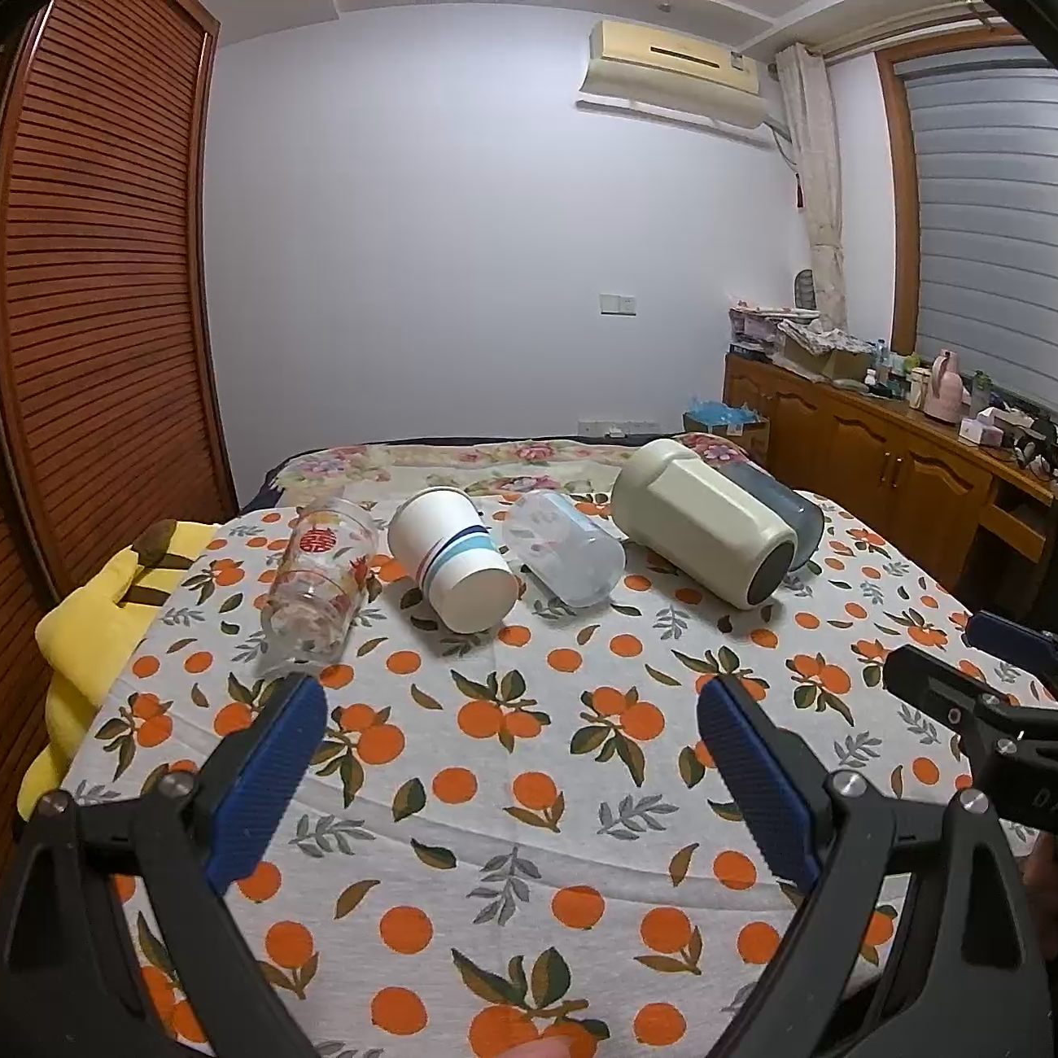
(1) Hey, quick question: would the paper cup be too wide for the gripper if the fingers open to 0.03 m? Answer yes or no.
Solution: yes
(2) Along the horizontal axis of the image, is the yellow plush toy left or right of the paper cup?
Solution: left
